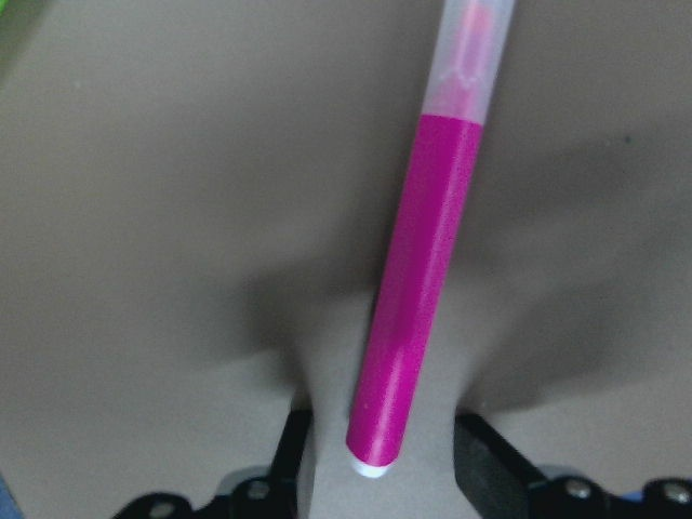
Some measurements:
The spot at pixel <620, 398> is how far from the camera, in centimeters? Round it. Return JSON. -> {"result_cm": 14}
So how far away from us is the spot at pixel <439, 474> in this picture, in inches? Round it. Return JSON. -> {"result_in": 6}
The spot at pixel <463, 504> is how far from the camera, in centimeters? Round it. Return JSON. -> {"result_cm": 15}
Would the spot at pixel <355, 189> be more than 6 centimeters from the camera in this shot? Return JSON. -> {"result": true}
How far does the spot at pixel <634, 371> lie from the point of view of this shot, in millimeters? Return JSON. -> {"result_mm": 138}
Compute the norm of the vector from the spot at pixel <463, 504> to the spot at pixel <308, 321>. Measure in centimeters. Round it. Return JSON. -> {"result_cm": 7}
